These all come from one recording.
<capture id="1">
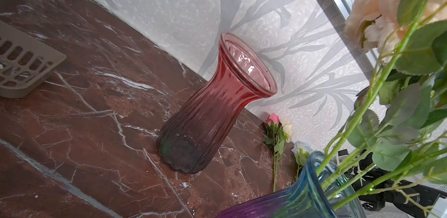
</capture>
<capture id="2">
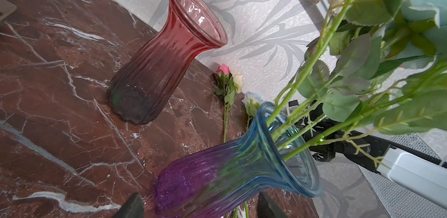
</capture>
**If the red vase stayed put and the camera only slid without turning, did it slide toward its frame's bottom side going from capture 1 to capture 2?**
yes

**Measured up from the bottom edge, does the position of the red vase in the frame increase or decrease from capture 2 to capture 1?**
decrease

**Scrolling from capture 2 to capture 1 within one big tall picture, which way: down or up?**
up

